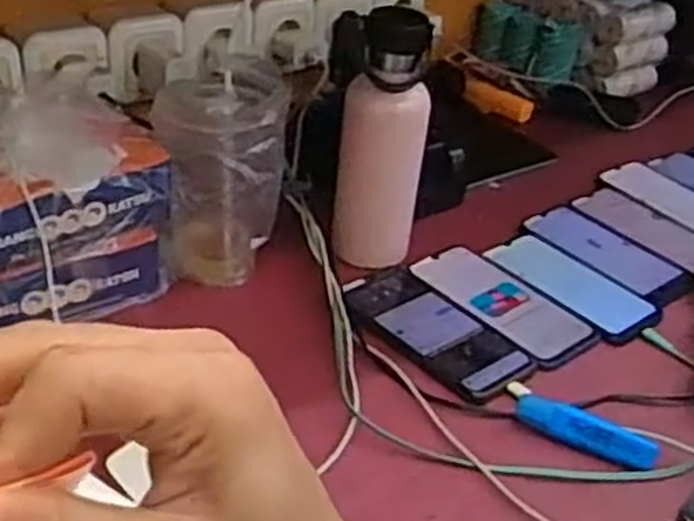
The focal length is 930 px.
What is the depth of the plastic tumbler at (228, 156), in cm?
76.6
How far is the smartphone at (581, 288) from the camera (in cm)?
85.0
